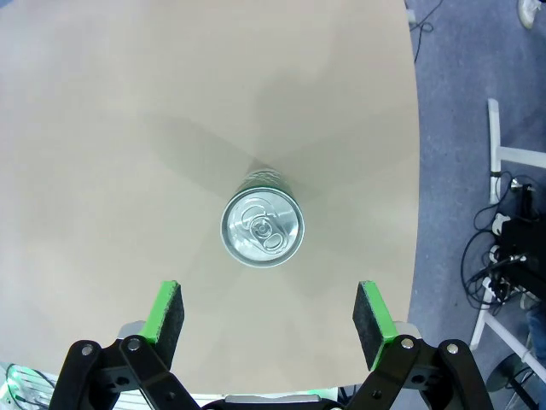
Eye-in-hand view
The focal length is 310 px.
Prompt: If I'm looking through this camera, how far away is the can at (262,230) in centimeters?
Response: 19.1

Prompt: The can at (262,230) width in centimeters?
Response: 5.1

